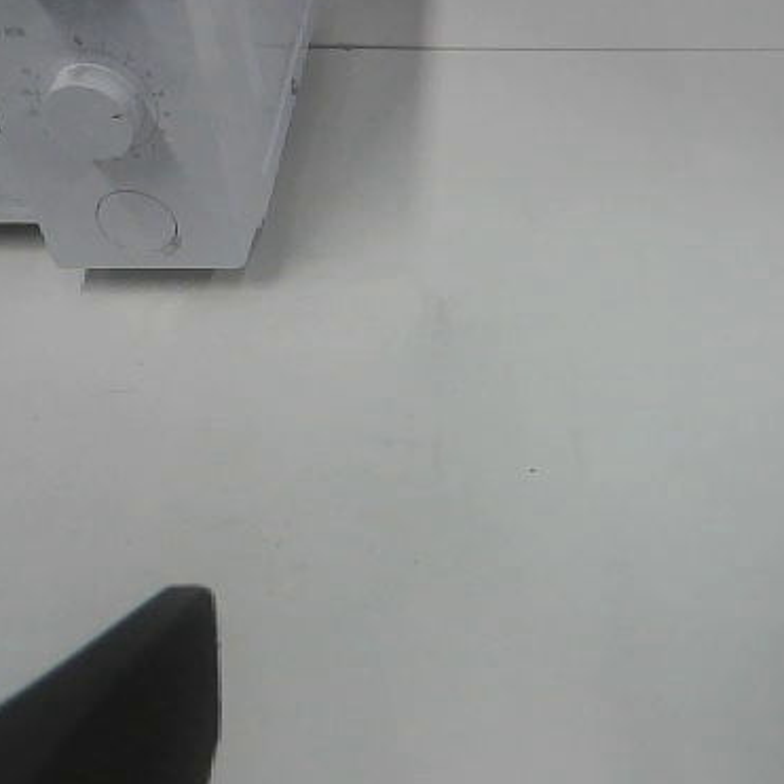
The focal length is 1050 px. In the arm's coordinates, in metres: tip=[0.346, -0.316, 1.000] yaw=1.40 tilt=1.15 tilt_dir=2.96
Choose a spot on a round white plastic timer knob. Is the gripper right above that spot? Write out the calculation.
Round white plastic timer knob: pixel (94, 102)
Spot straight below the gripper: below the picture
Gap right in the picture ≈ -0.167 m
Gap up in the picture ≈ 0.323 m
Picture right, in the arm's axes = (cos(yaw), sin(yaw)) = (cos(1.40), sin(1.40)) = (0.170, 0.985)
Picture up, in the arm's axes = (-sin(yaw), cos(yaw)) = (-0.985, 0.170)
Move = gap right × picture right + gap up × picture up = -0.167 × (0.170, 0.985) + 0.323 × (-0.985, 0.170) = (-0.347, -0.110) m
Goal = tip + move = (0.346, -0.316) + (-0.347, -0.110) = (-0.001, -0.426) m
Length of the move = √((-0.347)² + (-0.110)²) = 0.364 m
Lined up (within 0.02 m)? 0.364 ≥ 0.02, so no
